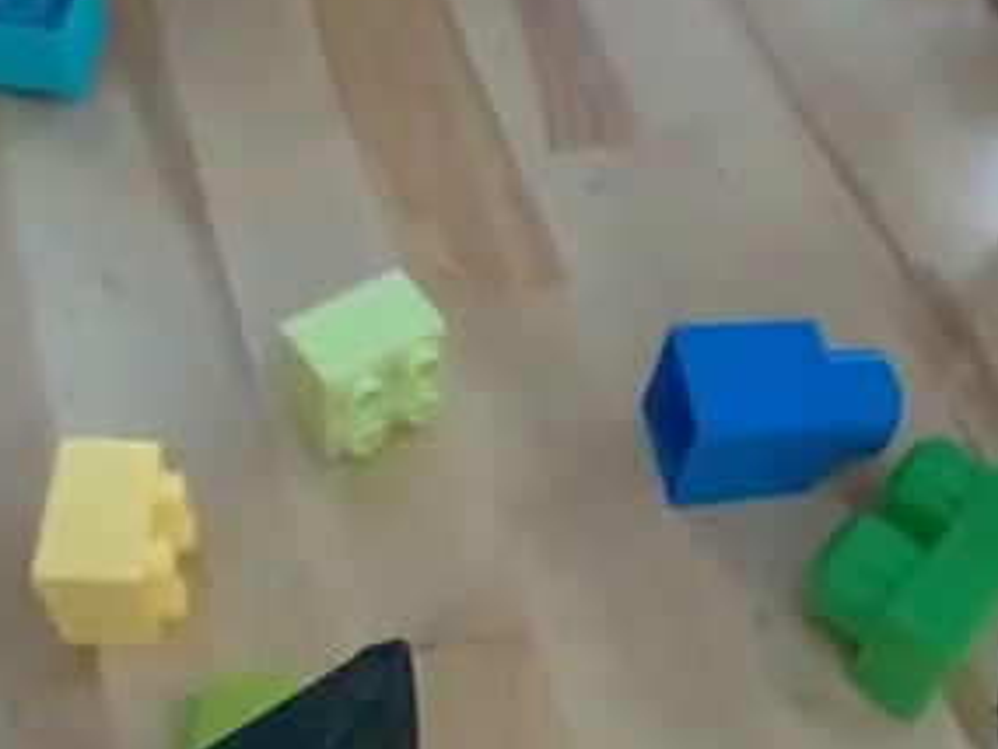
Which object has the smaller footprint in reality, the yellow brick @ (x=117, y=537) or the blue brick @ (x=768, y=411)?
yellow brick
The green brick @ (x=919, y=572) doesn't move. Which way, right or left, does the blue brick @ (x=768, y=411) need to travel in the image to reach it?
right
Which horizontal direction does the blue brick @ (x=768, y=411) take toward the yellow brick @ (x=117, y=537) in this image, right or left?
left
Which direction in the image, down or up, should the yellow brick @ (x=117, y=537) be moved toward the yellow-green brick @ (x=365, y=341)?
up
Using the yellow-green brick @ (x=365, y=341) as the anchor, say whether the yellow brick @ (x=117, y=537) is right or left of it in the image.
left
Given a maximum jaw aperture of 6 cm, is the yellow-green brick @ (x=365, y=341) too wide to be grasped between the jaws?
No
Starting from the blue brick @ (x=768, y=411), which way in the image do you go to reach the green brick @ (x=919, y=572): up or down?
down
